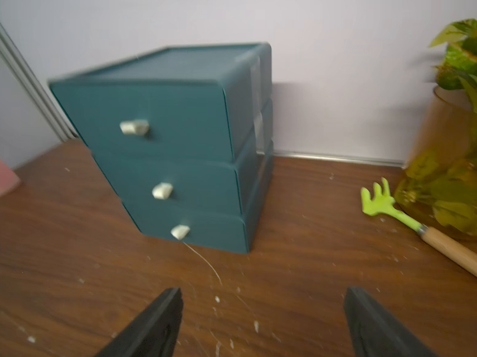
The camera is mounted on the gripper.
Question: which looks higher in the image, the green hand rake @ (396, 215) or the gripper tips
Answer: the green hand rake @ (396, 215)

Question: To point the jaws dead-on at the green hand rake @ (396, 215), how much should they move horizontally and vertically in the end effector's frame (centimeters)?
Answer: right: 23.2 centimeters, down: 10.7 centimeters

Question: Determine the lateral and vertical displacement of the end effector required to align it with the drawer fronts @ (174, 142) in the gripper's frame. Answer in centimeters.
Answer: left: 8.6 centimeters, up: 2.9 centimeters

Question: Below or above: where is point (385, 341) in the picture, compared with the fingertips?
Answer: below

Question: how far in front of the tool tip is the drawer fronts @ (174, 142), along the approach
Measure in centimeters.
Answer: 14.6 centimeters

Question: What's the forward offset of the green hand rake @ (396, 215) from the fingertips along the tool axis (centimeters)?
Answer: 22.2 centimeters

